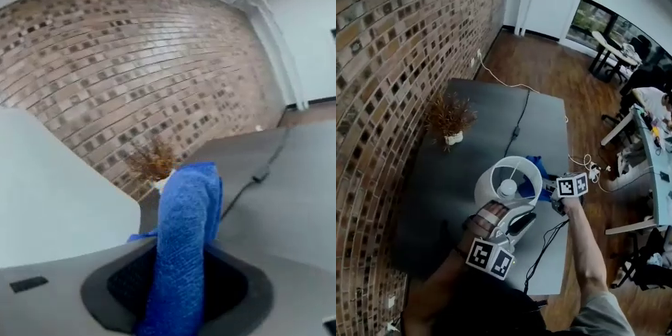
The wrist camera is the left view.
### What's the length of the vector from the fuzzy blue cloth seen at [189, 203] to the spot at pixel [67, 119] in centimeters? Tell me briefly.
It comes to 76.0 cm.

### What's the length of the vector from the spot at pixel [134, 199] to the spot at pixel [156, 193] in centimeters? Tell me briefly.
It comes to 19.2 cm.

### What's the length of the vector from the spot at pixel [221, 89] to the spot at pixel [297, 131] in centimeters? Tell me briefly.
It comes to 93.9 cm.

### What's the length of the vector from the spot at pixel [296, 132] to the spot at pixel [242, 98] in centimeters? Tell me briefly.
It comes to 117.5 cm.

### Camera distance of the fuzzy blue cloth seen at [189, 203] in centimeters? Tell me briefly.
9.9 cm or so.

### Is the spot at pixel [134, 199] at less than 33 cm from the camera?
no

### Determine whether the spot at pixel [296, 132] or the spot at pixel [221, 89] is closer to the camera. Tell me briefly.
I'd say the spot at pixel [296, 132].

### What distance is the spot at pixel [242, 98] from the camera at in centimeters? Tell me briefly.
Approximately 134.8 cm.

